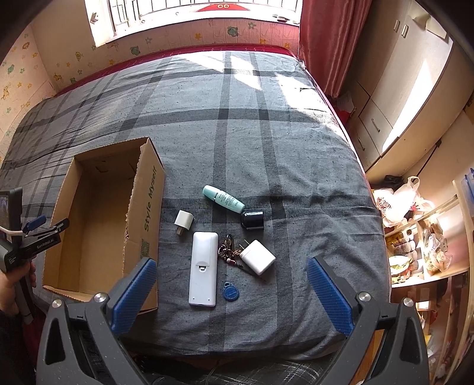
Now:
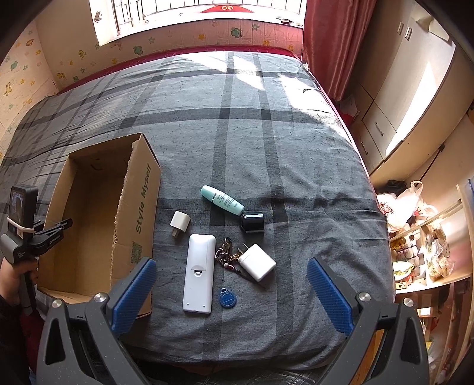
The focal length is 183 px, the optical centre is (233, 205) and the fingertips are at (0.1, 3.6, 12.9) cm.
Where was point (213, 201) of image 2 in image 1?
[215, 200]
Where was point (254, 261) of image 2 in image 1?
[255, 256]
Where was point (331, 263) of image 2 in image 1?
[328, 257]
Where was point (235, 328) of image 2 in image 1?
[238, 320]
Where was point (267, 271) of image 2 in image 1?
[268, 265]
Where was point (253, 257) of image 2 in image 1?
[254, 252]
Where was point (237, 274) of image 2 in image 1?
[239, 269]
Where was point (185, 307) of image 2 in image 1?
[191, 301]
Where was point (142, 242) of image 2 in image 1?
[150, 240]
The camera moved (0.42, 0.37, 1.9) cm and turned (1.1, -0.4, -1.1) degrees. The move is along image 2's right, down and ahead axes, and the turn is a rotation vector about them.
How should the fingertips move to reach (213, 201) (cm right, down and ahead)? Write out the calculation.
Same point in image 1: (215, 200)
Lens distortion: small
Without the rotation = (215, 200) rotated by (-1.1, 0.4, 1.1) degrees = (216, 203)
Shift in x = 216 - 213 = 3 px, too small to triangulate
Estimated depth ≈ 33.3 cm
Right of the camera = (x - centre x) · depth / focal length = (213 - 233) · 33.3 / 183 = -3.6 cm
Down from the camera = (y - centre y) · depth / focal length = (201 - 205) · 33.3 / 183 = -0.7 cm
Offset = (right, down, depth) - fingertips = (-3.6, -0.7, 33.3) - (0.1, 3.6, 12.9) = (-3.7, -4.3, 20.4) cm
Between the fingers? no
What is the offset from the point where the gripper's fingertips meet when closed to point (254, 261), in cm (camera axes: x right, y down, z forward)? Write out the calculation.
Same point in image 1: (255, 256)
Lens distortion: small
Without the rotation = (255, 256) rotated by (-1.1, 0.4, 1.1) degrees = (255, 260)
Shift in x = 255 - 254 = 1 px, too small to triangulate
Estimated depth ≈ 27.9 cm
Right of the camera ≈ 3.3 cm
Down from the camera ≈ 9.0 cm
Offset = (right, down, depth) - fingertips = (3.3, 9.0, 27.9) - (0.1, 3.6, 12.9) = (3.2, 5.4, 15.0) cm
Between the fingers? no
